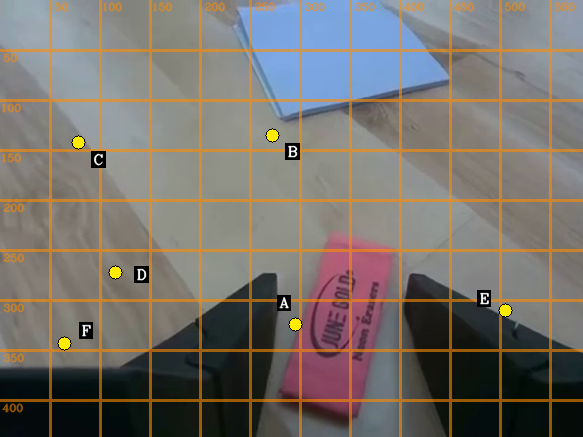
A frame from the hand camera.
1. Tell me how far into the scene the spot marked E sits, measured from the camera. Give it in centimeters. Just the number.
10.3
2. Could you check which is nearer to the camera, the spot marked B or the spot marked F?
spot marked F
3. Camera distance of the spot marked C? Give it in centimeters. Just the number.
14.1
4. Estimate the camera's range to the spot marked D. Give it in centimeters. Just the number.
11.1
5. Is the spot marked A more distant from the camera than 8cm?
Yep.
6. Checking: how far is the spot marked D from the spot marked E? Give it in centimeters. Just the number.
10.8
